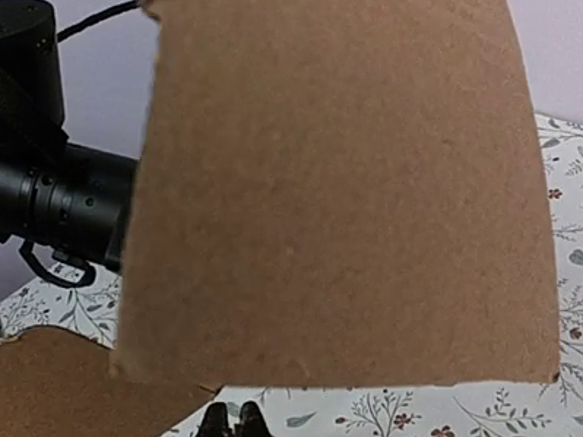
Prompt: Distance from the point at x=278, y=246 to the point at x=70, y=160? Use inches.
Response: ~8.2in

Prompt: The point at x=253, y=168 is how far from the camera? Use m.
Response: ~0.045m

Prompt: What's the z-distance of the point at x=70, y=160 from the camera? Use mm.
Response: ~224mm

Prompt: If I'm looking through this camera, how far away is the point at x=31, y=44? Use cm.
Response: ~17.9cm

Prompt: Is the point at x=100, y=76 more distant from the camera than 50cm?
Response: Yes

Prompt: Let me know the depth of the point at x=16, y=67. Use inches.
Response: ~7.1in

